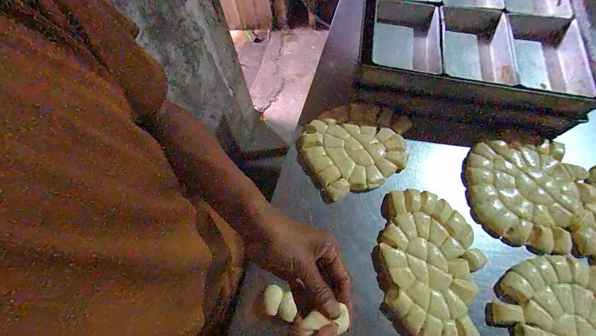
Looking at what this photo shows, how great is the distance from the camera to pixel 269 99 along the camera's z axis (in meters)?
1.774

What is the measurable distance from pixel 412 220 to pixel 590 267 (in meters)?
0.287

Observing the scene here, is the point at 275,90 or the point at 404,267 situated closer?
the point at 404,267

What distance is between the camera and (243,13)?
1.937 m

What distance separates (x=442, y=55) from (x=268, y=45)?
5.149 feet

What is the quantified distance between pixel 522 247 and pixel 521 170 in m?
0.153

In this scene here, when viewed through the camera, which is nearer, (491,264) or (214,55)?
(491,264)

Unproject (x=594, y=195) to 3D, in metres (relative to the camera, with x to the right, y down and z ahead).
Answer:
(0.551, 0.052, 0.473)

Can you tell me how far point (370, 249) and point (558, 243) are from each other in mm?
322

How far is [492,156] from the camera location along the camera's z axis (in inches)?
20.25

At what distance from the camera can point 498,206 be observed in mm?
482

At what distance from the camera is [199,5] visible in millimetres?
954

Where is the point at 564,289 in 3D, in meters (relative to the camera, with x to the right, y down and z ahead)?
(0.432, 0.196, 0.413)

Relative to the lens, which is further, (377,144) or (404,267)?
(377,144)

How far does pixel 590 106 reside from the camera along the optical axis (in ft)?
1.520

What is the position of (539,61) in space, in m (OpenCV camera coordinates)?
(0.534, -0.236, 0.564)

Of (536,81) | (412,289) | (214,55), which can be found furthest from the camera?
(214,55)

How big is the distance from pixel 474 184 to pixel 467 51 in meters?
0.322

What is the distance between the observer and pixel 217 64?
1167 mm

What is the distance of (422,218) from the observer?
0.475 metres

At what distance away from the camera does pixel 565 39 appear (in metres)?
0.548

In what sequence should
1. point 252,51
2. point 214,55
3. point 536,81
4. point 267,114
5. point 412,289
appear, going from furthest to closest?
point 252,51
point 267,114
point 214,55
point 536,81
point 412,289

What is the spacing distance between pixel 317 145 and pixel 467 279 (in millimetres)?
360
